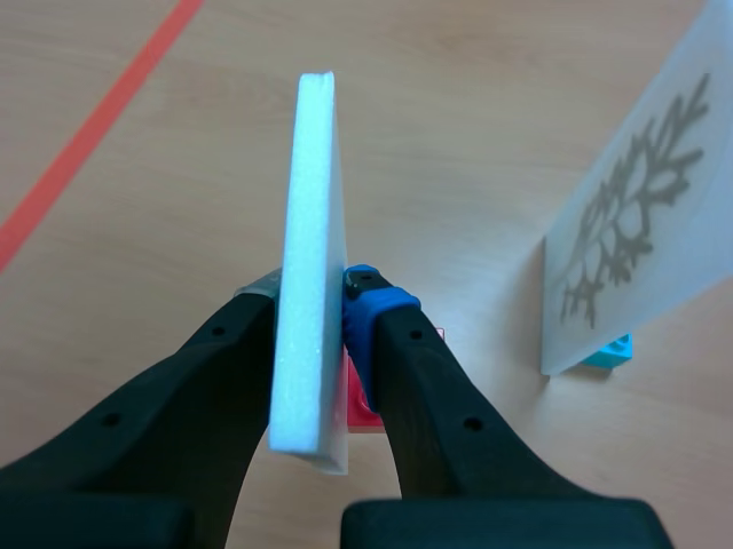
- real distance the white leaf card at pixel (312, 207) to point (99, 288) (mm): 214
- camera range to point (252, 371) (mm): 99
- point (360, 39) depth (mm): 359
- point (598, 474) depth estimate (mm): 208
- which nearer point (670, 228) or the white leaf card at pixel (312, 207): white leaf card at pixel (312, 207)
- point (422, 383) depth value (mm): 74
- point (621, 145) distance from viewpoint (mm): 187
